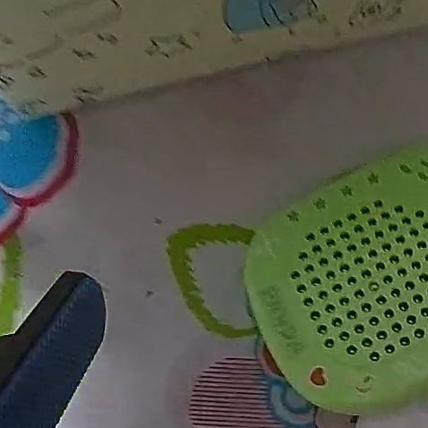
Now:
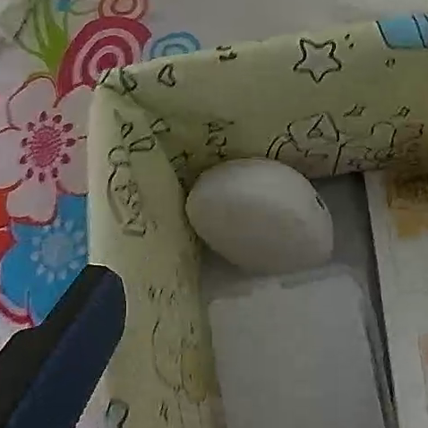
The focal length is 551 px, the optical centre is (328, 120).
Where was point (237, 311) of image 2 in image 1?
out of view
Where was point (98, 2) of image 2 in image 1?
out of view
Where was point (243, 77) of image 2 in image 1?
out of view
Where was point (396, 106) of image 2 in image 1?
out of view
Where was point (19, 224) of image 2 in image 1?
out of view
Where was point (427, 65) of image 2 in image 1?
out of view
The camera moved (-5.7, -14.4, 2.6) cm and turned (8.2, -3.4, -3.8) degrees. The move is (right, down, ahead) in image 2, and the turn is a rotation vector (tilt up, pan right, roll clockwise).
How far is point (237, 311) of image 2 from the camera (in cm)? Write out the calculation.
Same point in image 1: out of view, so can't triangulate
Estimated depth ≈ 17.5 cm
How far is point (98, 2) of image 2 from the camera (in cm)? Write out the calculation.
Same point in image 1: out of view, so can't triangulate
Estimated depth ≈ 28.0 cm
